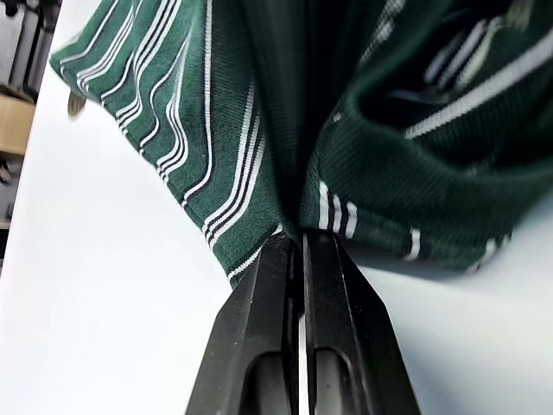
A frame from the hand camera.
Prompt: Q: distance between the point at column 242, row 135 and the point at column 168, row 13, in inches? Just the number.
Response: 5.2

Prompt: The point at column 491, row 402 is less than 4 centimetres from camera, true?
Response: No.

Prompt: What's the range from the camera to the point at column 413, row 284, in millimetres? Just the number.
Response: 86

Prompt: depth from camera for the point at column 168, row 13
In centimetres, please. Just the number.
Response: 16.3

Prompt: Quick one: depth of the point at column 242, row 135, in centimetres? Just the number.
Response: 9.6

